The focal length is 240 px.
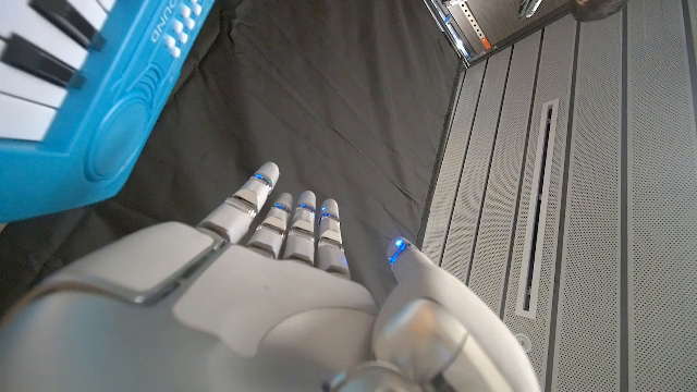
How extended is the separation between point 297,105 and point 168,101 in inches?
10.49

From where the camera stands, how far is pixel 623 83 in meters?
1.171

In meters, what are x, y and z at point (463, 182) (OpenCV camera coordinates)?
(0.799, -0.121, 1.611)

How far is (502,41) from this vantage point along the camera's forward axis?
1.864 m

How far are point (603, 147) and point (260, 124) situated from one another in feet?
4.977

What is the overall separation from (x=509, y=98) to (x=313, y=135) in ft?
5.389

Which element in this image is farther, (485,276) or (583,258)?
(485,276)

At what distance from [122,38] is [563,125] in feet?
5.836

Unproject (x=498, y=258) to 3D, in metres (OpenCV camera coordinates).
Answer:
(0.814, 0.276, 1.272)

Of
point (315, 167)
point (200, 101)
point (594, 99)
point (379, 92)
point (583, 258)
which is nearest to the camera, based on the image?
point (200, 101)

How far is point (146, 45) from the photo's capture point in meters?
0.149

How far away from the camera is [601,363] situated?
0.875m

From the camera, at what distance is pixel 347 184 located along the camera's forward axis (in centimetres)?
67.0

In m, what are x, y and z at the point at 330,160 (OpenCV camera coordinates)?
(-0.035, -0.102, 0.644)

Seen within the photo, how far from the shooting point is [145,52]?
151mm

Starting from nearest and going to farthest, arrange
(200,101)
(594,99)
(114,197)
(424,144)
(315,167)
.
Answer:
(114,197) < (200,101) < (315,167) < (424,144) < (594,99)

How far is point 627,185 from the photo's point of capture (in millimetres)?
1010

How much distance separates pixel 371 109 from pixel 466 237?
1047 millimetres

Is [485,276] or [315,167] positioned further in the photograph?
[485,276]

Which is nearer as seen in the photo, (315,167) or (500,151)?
(315,167)

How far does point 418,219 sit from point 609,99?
1.216 metres

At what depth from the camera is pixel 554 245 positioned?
1.118 m

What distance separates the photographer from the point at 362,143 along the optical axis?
0.716 m
